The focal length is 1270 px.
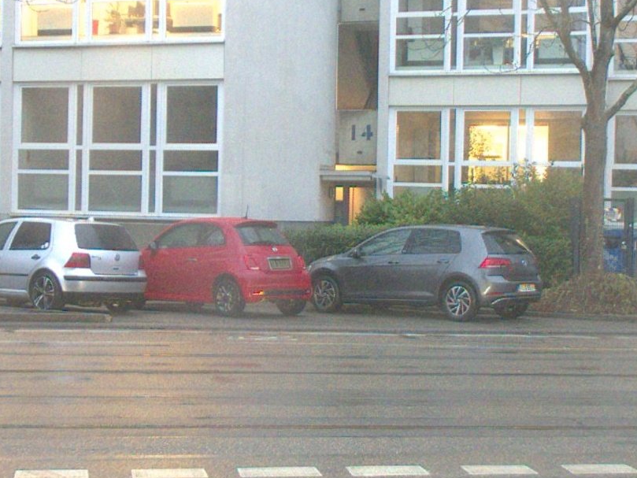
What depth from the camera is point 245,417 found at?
9.95 m

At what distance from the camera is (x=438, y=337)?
681 inches

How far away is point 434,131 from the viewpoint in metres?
38.8

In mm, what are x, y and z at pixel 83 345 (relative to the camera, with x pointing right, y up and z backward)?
(-2769, -1196, -14876)

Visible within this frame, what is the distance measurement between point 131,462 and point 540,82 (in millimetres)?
25797

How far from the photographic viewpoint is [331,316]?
68.1 ft

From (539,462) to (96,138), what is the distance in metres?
25.9

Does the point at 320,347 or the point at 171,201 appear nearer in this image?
the point at 320,347

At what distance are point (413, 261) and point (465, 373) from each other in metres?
7.68

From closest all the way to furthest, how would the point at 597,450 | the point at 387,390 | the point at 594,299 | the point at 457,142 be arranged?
the point at 597,450, the point at 387,390, the point at 594,299, the point at 457,142

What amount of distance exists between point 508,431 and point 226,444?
2.25 meters

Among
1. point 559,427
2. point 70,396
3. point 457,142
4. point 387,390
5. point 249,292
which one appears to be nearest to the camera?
point 559,427

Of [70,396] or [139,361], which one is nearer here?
[70,396]

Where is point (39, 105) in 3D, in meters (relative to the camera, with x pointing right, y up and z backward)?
(-6.69, 3.05, -30.20)

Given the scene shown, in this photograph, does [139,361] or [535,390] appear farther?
[139,361]

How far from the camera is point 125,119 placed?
34.7m

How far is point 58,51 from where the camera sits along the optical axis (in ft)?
94.1

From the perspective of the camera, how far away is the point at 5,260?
19594 millimetres

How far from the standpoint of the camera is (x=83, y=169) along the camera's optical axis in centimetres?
2849

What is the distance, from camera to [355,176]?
33451 mm

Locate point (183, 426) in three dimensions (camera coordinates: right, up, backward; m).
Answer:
(-1.00, -1.33, -9.44)

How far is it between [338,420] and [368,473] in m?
1.99

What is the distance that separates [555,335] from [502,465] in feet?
33.1
